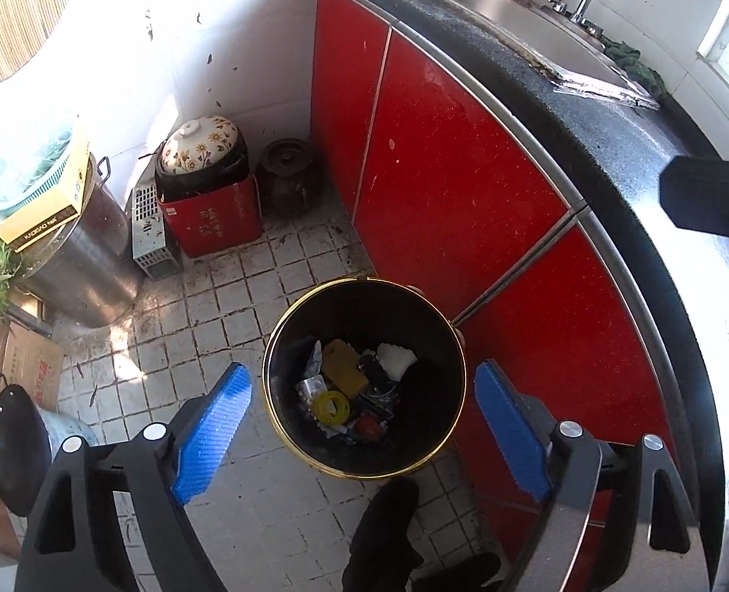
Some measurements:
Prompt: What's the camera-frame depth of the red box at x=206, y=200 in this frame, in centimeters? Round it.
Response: 73 centimeters

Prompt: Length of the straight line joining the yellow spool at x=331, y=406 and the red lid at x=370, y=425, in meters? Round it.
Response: 0.08 meters

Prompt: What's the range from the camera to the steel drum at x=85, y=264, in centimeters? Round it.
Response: 60 centimeters

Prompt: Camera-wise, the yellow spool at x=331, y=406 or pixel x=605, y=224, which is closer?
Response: pixel x=605, y=224

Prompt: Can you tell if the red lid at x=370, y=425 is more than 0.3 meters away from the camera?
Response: yes

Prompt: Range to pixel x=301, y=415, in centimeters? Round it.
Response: 49 centimeters

